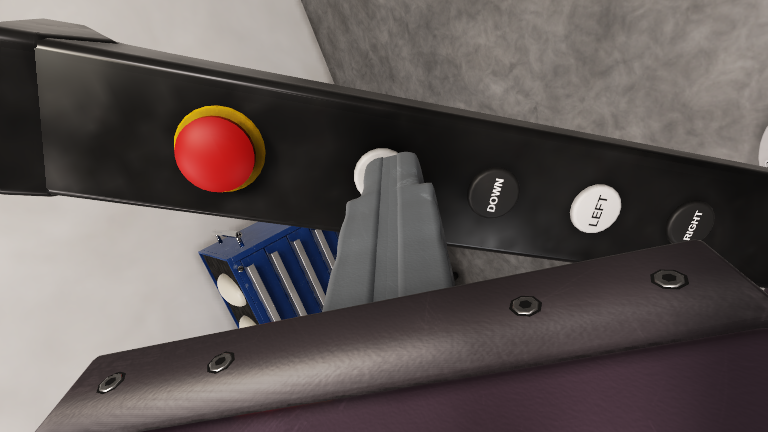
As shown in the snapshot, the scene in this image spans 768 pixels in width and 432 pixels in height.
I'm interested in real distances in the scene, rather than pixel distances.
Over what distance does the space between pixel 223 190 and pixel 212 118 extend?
3.0 centimetres

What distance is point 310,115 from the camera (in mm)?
190

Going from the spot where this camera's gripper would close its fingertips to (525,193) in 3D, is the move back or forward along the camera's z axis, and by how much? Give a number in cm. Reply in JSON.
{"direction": "forward", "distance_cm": 3.0}

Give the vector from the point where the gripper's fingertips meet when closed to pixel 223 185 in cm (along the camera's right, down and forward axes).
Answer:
(-7.3, 0.2, 0.1)

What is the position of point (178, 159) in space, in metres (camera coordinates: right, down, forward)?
(-0.084, -0.023, 0.181)

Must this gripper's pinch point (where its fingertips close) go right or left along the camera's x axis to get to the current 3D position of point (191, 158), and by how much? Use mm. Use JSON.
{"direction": "left", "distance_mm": 83}

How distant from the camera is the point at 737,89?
1.035m

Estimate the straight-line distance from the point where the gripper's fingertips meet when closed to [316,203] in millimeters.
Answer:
43

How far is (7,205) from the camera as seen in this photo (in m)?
1.550

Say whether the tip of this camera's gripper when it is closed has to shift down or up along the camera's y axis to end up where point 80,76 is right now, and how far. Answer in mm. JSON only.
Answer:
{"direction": "up", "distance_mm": 41}

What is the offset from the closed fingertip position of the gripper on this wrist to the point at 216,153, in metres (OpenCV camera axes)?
(-0.073, -0.011, -0.006)

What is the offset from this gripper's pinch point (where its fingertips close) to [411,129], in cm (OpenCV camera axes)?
(0.7, -2.4, 1.2)

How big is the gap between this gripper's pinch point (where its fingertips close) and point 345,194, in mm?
32

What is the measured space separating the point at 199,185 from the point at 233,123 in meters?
0.031

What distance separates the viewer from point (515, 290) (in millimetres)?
71

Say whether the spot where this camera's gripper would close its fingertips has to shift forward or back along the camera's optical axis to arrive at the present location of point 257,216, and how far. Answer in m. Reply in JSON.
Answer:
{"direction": "forward", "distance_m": 0.020}

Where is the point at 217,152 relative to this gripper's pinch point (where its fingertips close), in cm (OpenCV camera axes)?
(-7.3, -1.1, -0.6)

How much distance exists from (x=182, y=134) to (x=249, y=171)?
29 mm

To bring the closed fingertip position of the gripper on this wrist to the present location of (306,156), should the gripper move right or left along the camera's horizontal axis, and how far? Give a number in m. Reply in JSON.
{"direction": "left", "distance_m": 0.040}

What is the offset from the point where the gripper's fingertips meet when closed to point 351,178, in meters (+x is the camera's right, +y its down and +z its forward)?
(-0.020, -0.003, 0.018)
